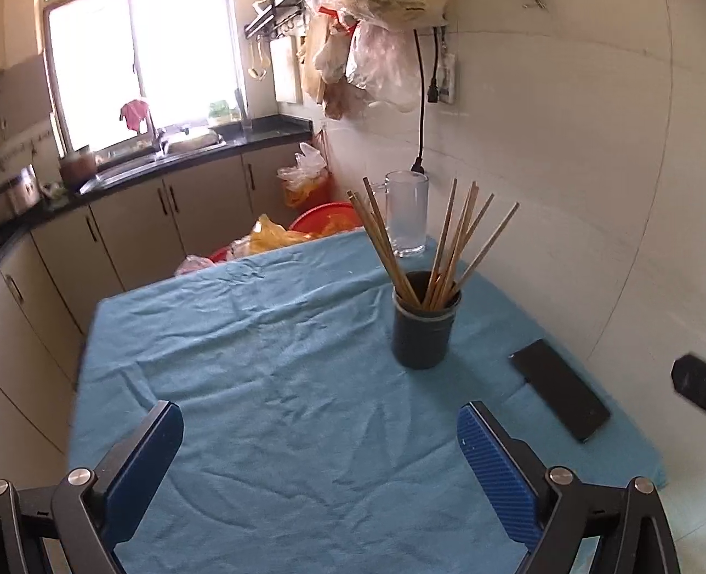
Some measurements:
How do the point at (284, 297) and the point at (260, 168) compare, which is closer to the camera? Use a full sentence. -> Between the point at (284, 297) and the point at (260, 168), the one that comes first in depth is the point at (284, 297).
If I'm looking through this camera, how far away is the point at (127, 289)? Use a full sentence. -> The distance between the lens and the point at (127, 289) is 1408 mm.
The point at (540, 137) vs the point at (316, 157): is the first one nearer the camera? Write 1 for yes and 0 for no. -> 1
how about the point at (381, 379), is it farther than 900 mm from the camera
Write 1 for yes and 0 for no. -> 0
